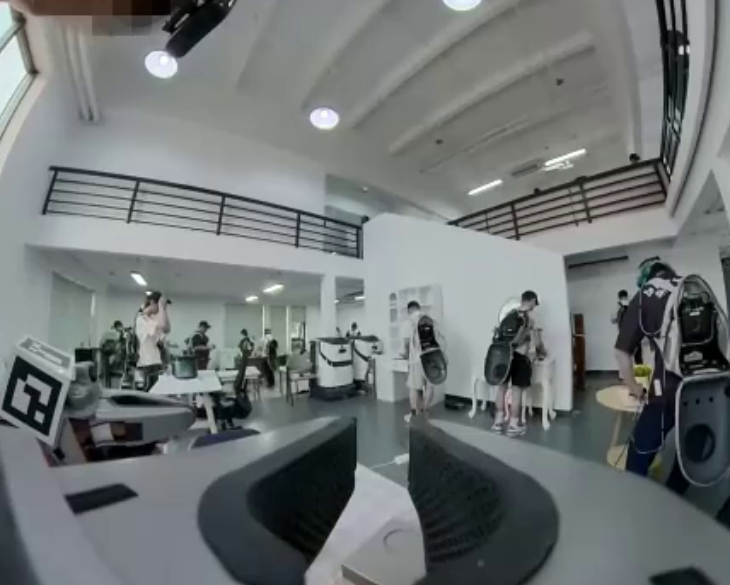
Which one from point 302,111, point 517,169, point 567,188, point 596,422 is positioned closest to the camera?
point 596,422

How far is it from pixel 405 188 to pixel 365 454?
657.6 cm

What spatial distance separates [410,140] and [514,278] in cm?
474.9

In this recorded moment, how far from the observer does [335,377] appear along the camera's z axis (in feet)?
13.620

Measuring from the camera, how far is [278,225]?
4.776 meters

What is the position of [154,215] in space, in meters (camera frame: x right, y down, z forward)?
(-3.513, -1.263, 3.578)

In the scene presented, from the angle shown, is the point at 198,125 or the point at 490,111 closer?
the point at 198,125

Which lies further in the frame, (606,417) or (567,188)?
(567,188)

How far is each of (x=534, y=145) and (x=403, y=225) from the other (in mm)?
4730

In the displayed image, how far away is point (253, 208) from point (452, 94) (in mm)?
4862

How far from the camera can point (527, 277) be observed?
3.007m

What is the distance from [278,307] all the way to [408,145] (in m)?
5.929

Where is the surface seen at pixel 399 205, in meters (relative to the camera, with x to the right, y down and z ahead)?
(1.035, -2.630, 7.483)

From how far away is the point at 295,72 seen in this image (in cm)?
415.5

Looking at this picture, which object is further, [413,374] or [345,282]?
[345,282]

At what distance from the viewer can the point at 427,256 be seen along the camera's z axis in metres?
4.274

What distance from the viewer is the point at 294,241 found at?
5.084 m

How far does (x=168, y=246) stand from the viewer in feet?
11.516

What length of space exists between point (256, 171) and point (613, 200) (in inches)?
259.64

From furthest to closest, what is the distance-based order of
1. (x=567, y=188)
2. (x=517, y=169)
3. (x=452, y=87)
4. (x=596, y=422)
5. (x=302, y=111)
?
(x=517, y=169) > (x=302, y=111) > (x=452, y=87) > (x=567, y=188) > (x=596, y=422)

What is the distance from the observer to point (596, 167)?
5019 millimetres

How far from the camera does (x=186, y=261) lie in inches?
150.51

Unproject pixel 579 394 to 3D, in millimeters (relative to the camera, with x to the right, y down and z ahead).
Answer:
(3212, 1565, 3004)
